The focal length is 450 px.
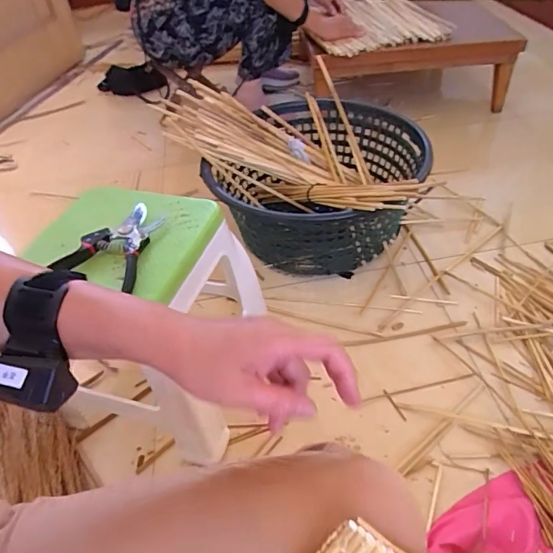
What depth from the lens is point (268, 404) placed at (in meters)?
0.304

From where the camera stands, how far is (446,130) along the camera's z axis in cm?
151.5

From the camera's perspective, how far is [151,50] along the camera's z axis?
143.9 cm

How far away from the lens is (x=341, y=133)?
4.029 feet

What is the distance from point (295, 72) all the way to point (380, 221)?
1.223 metres

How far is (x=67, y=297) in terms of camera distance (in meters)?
0.325

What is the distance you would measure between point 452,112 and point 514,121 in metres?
0.214

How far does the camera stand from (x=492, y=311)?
0.907m

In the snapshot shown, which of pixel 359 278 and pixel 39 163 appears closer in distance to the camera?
pixel 359 278

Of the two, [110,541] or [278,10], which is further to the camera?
[278,10]

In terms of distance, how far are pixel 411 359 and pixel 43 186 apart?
1.207 m

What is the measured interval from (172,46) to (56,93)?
85.7 centimetres

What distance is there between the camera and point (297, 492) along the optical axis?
0.305 m

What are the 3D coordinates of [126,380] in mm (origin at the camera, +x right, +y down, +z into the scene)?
(-288, 201, 891)

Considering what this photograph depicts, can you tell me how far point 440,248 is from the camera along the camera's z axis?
1125 mm

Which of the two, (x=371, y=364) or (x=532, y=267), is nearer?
(x=371, y=364)

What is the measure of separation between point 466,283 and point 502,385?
259 millimetres

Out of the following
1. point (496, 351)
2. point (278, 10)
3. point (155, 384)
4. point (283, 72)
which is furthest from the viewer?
point (283, 72)

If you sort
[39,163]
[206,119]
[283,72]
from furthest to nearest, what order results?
[283,72], [39,163], [206,119]

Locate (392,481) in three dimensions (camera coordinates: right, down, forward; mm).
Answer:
(82, 145, 312)

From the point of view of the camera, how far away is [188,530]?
30.9cm

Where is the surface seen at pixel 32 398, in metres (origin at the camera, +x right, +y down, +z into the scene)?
(-0.160, 0.080, 0.308)

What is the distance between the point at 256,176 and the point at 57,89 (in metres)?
1.402
